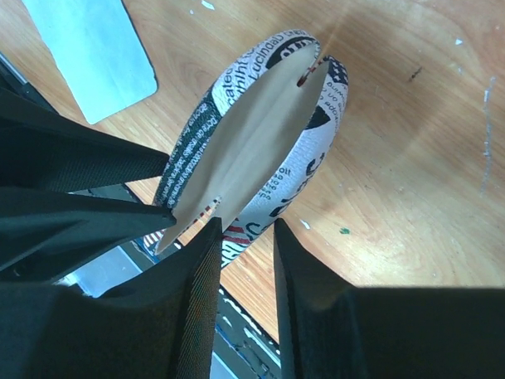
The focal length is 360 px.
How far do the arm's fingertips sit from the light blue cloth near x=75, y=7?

0.219m

